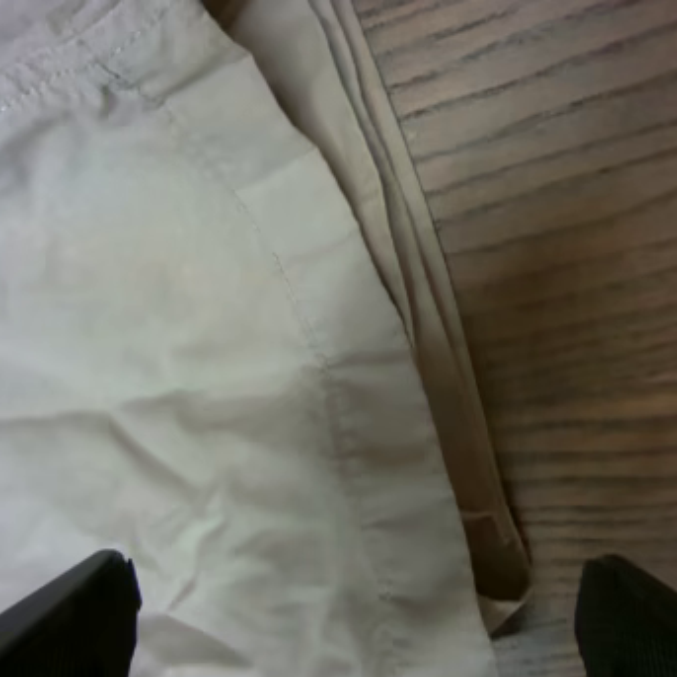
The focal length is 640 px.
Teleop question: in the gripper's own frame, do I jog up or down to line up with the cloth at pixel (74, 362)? down
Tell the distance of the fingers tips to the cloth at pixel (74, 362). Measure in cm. roughly 15.4 cm
